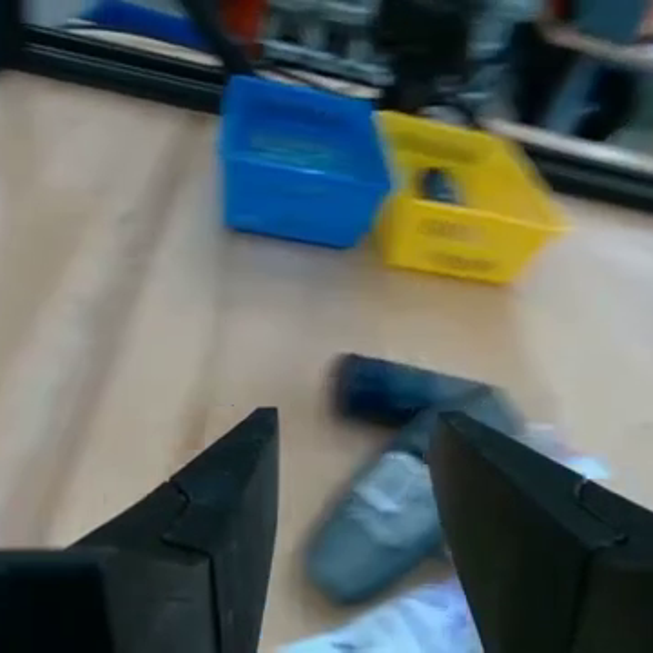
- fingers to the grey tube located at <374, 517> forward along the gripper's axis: 8.2 centimeters
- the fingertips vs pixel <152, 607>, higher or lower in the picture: higher
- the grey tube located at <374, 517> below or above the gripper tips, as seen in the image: below
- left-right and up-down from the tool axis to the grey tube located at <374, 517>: right: 1.7 centimeters, down: 8.5 centimeters
